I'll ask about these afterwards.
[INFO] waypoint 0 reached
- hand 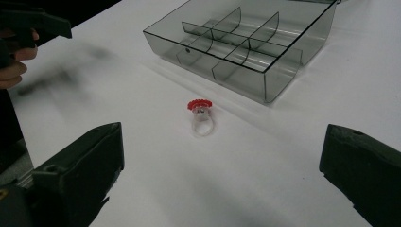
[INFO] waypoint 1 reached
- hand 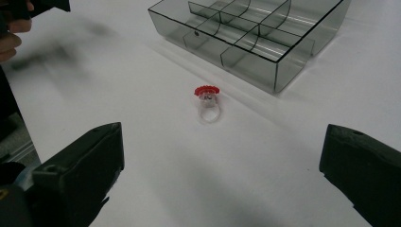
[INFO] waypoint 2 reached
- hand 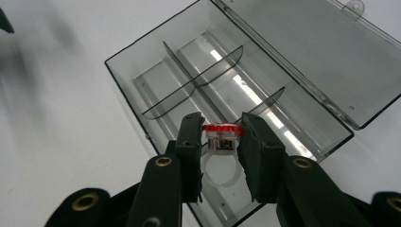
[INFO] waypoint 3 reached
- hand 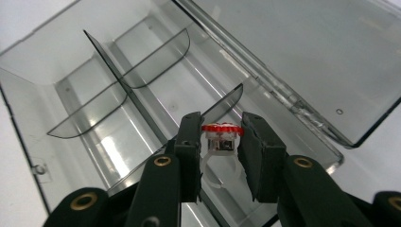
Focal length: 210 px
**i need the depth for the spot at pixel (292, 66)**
147 mm

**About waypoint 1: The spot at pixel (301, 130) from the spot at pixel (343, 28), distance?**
141 mm

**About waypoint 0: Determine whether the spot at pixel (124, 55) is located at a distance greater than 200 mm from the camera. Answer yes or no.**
yes

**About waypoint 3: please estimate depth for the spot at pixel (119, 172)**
145 mm

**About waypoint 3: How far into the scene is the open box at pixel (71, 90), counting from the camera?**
177 mm

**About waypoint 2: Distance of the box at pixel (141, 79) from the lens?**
238 mm

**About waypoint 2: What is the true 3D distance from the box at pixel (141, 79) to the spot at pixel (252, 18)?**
148 mm

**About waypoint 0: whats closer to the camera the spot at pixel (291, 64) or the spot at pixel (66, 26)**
the spot at pixel (291, 64)

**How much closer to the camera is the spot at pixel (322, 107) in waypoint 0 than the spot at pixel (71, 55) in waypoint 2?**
100 mm

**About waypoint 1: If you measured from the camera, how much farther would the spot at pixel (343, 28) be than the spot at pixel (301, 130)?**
58 mm

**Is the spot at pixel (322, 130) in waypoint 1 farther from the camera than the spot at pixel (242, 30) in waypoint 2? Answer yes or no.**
no

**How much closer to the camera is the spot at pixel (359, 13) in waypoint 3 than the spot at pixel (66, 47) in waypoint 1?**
189 mm

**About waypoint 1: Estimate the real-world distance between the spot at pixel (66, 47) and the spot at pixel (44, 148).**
201 mm

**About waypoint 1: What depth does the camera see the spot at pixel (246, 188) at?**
147 mm

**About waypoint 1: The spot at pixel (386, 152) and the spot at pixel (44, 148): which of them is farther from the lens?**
the spot at pixel (44, 148)

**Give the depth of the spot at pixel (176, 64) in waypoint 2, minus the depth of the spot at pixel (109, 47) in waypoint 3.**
54 mm

